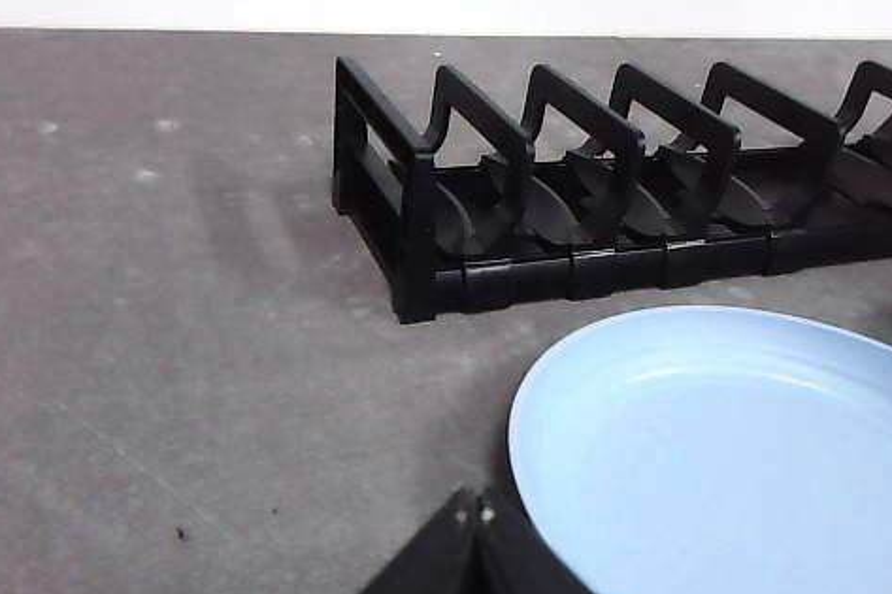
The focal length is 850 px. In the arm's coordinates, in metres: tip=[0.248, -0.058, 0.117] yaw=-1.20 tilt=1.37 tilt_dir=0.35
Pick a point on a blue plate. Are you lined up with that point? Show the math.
Blue plate: pixel (802, 502)
Spot straight below the gripper: below the picture
Offset right in the picture ≈ 0.125 m
Offset up in the picture ≈ 0.126 m
Picture right, in the arm's axes = (cos(yaw), sin(yaw)) = (cos(-1.20), sin(-1.20)) = (0.362, -0.932)
Picture up, in the arm's axes = (-sin(yaw), cos(yaw)) = (0.932, 0.362)
Move = offset right × picture right + offset up × picture up = 0.125 × (0.362, -0.932) + 0.126 × (0.932, 0.362) = (0.163, -0.071) m
Goal = tip + move = (0.248, -0.058) + (0.163, -0.071) = (0.411, -0.129) m
Distance to move = √(0.163² + (-0.071)²) = 0.178 m
Lined up (within 0.02 m)? 0.178 ≥ 0.02, so no
